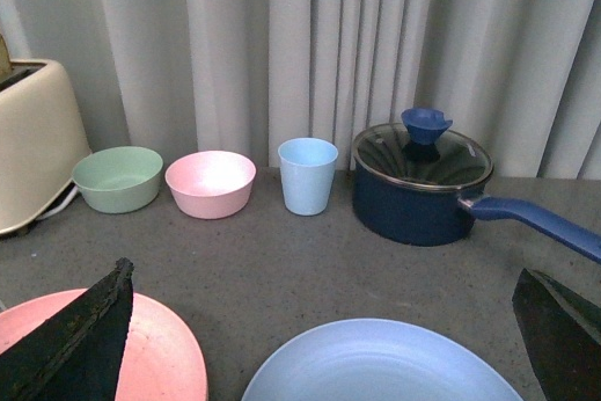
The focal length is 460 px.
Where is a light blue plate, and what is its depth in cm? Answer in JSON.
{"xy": [386, 394], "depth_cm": 37.4}
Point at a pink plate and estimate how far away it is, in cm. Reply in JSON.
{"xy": [161, 370], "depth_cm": 37.8}
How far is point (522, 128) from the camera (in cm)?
66.4
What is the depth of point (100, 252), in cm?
53.2
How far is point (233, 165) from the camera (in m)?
0.65
